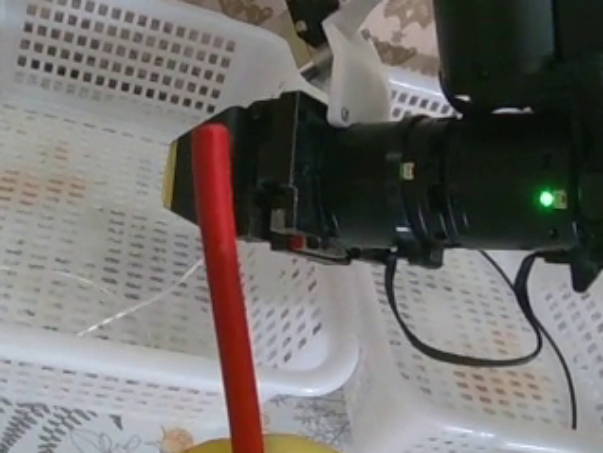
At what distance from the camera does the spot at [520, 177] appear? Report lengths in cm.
That's 27.3cm.
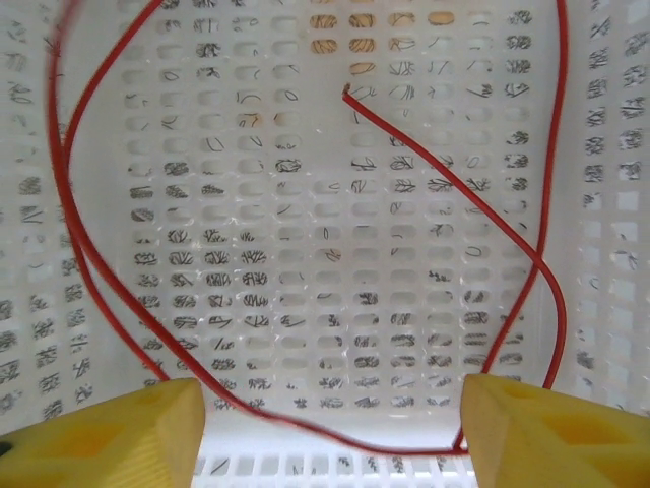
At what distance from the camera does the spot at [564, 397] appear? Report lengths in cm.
That's 7.6cm.
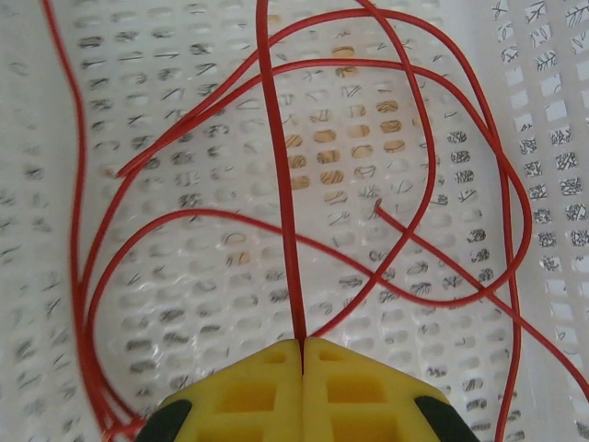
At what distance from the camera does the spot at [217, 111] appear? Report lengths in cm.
That's 15.8cm.
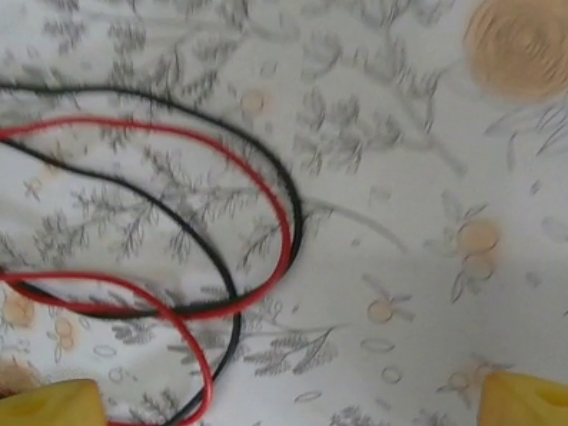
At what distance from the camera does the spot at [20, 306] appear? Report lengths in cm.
That's 25.4cm.
